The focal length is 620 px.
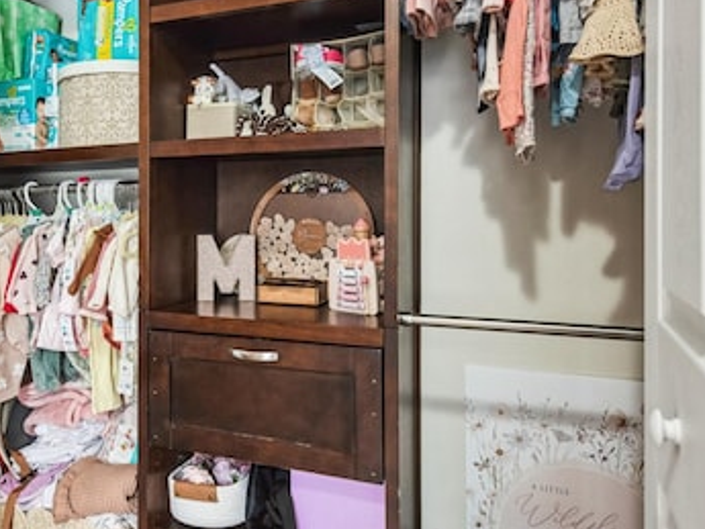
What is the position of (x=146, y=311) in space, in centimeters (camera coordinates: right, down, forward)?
(-51, 12, 148)

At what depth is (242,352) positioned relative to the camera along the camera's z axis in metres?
1.41

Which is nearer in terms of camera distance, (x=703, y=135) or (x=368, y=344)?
(x=703, y=135)

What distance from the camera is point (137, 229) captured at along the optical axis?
62.5 inches

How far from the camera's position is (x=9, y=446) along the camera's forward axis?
6.52ft

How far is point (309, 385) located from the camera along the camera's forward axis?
1.39 metres

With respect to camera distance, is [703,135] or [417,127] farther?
[417,127]

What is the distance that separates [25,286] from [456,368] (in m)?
1.21

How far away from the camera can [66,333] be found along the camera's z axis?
164 cm

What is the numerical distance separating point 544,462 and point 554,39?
3.31 feet

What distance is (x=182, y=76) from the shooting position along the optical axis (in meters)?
1.59

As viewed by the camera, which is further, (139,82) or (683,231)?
(139,82)

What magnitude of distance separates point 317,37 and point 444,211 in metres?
0.58

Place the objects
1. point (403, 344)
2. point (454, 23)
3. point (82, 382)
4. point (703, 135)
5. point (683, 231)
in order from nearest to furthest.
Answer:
point (703, 135) → point (683, 231) → point (454, 23) → point (403, 344) → point (82, 382)

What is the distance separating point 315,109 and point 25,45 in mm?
977

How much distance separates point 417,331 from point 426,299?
0.29 ft

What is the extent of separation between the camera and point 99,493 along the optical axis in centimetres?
169

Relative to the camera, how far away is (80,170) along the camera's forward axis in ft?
6.41

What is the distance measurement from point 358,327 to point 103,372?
0.78 metres

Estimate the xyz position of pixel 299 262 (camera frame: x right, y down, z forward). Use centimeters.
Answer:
(-15, -1, 171)

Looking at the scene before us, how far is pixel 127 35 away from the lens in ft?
5.29

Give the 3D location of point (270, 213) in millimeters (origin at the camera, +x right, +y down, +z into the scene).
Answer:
(-236, -145, 1736)

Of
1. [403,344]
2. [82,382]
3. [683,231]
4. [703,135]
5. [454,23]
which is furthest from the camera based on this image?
[82,382]
